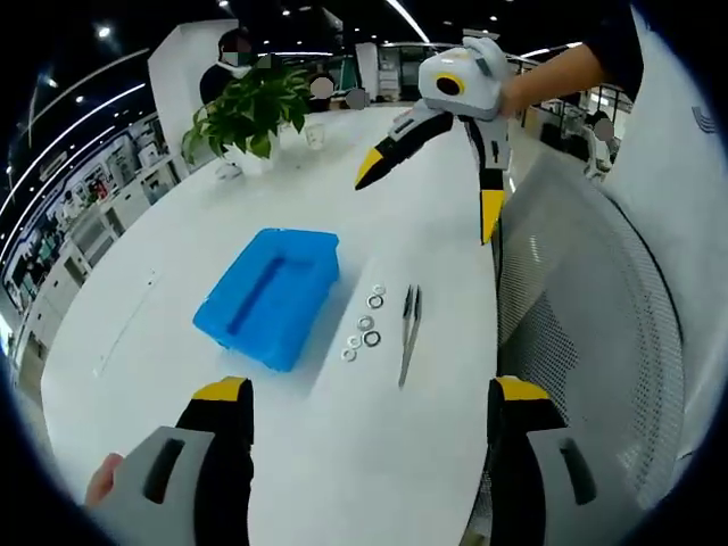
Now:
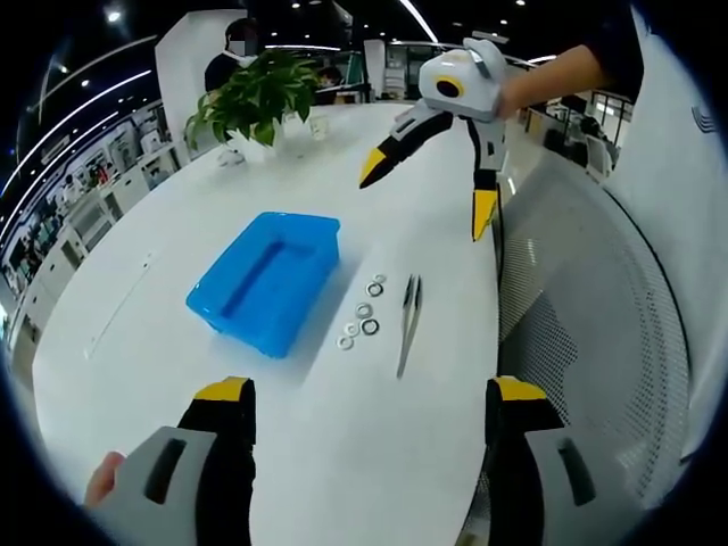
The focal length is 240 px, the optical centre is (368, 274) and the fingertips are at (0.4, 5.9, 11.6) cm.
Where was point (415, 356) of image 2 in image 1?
[416, 365]
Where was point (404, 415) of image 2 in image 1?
[406, 423]
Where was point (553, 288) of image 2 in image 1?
[551, 288]
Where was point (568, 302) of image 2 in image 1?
[568, 302]
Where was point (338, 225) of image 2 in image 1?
[337, 240]
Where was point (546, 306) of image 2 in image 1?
[546, 307]
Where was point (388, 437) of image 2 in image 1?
[391, 444]
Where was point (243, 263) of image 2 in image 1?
[246, 280]
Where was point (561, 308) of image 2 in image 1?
[560, 309]
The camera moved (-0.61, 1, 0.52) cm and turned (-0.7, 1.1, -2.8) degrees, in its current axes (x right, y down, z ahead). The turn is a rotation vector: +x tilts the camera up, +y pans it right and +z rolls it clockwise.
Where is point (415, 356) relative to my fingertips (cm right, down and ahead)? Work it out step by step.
Match in image 1: (416, 365)
Lens distortion: small
Corrected for the turn = (416, 365) rotated by (0.7, -1.1, 2.8) degrees = (407, 363)
Disparity in x = 407 − 415 = -8 px, too small to triangulate
Depth by eye ≈ 21.2 cm
Right of the camera ≈ 4.4 cm
Down from the camera ≈ 7.6 cm
From the fingertips = (right, down, depth) − fingertips = (4.4, 7.6, 21.2) − (0.4, 5.9, 11.6) = (4.0, 1.7, 9.6) cm
Would closing now pinch that exact spot? no
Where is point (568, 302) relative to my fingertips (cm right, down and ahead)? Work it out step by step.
Match in image 1: (568, 302)
Lens distortion: too large to triangulate
Depth by eye ≈ 20.2 cm
Right of the camera ≈ 22.8 cm
Down from the camera ≈ 3.1 cm
From the fingertips = (right, down, depth) − fingertips = (22.8, 3.1, 20.2) − (0.4, 5.9, 11.6) = (22.4, -2.8, 8.6) cm
Would closing now pinch that exact spot? no
